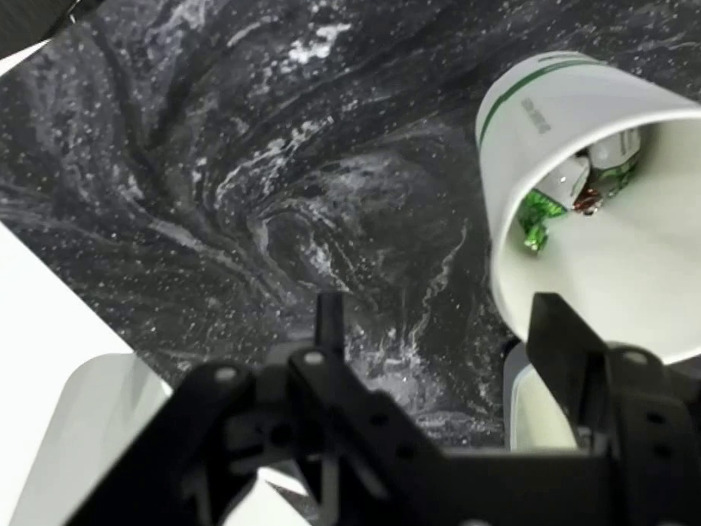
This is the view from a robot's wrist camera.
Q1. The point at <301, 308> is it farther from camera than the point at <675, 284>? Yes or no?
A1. Yes.

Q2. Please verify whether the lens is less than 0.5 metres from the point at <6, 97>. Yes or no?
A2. Yes.

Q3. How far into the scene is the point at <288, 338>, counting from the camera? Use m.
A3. Around 0.326 metres.

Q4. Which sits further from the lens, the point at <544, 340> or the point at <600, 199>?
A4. That would be the point at <600, 199>.

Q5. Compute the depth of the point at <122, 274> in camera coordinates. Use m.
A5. Roughly 0.298 metres.

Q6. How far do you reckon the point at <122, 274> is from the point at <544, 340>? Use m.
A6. Straight line: 0.226 metres.

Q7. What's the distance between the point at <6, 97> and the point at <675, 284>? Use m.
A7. About 0.279 metres.

